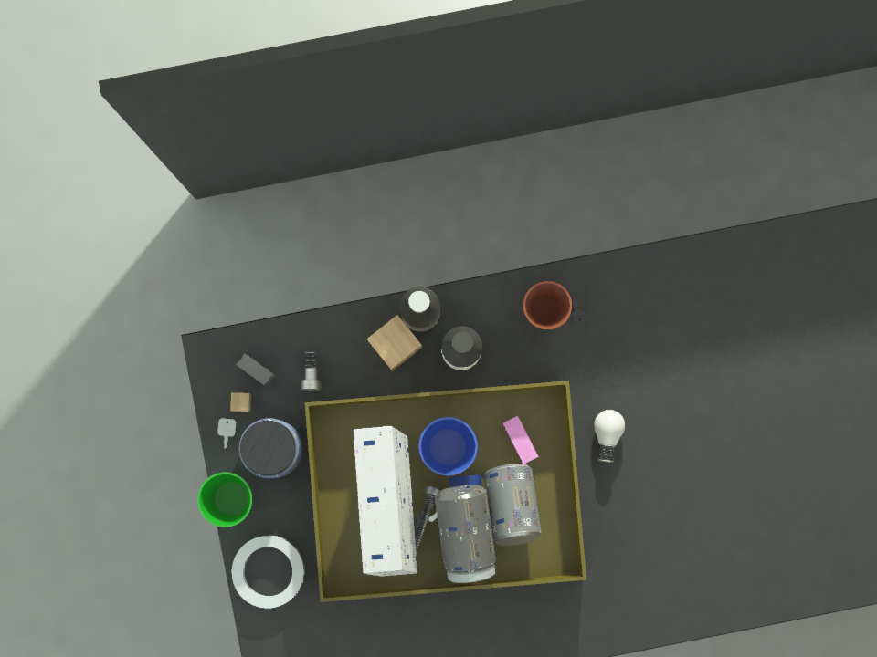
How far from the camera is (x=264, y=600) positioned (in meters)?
2.996

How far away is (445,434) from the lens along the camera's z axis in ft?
9.944

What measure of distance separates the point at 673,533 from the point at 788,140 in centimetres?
109.2

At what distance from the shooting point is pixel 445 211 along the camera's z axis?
3.810 m

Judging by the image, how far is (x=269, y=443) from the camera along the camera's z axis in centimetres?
293.0

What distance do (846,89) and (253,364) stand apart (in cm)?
144.7

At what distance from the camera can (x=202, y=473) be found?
3.774 m

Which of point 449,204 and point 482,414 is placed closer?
point 482,414

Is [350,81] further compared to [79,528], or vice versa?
[79,528]

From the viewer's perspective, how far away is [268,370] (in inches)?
118.48

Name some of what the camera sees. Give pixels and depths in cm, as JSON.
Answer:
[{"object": "block", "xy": [255, 370], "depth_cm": 301.0}, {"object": "cube", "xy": [395, 342], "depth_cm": 298.9}]

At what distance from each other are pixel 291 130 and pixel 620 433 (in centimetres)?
77.7

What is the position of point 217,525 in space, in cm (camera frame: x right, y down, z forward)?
(-32.9, 29.4, 293.4)

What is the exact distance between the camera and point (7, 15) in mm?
3840

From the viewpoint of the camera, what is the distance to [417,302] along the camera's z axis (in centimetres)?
282.1

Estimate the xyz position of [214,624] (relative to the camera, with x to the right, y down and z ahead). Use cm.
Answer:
(-42.8, 56.5, 375.3)

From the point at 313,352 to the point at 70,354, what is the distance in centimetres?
92.5
